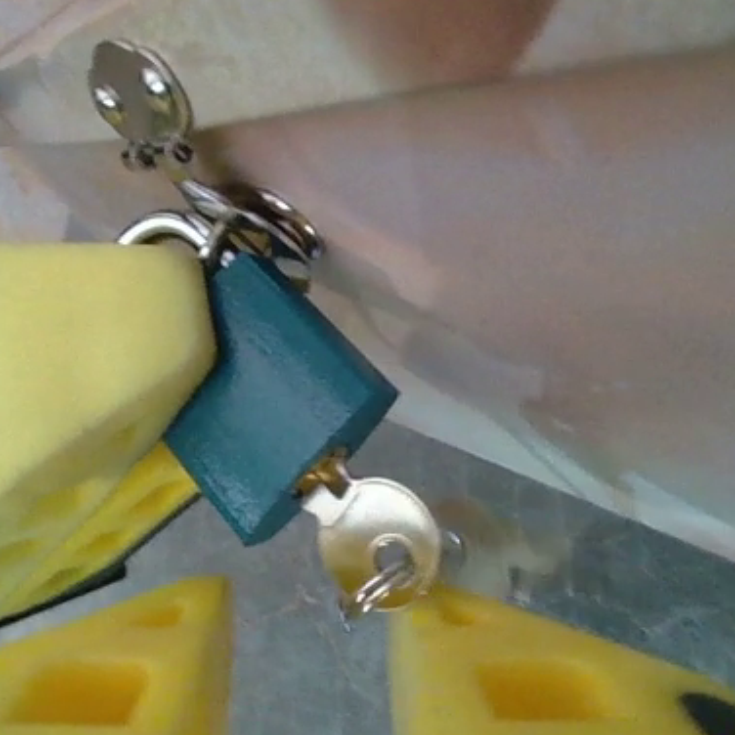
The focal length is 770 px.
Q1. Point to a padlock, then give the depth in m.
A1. (274,386), 0.085 m

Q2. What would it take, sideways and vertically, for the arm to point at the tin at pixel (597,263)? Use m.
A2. No tin in this image

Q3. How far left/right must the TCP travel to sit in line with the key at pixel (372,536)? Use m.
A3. 0.006 m right

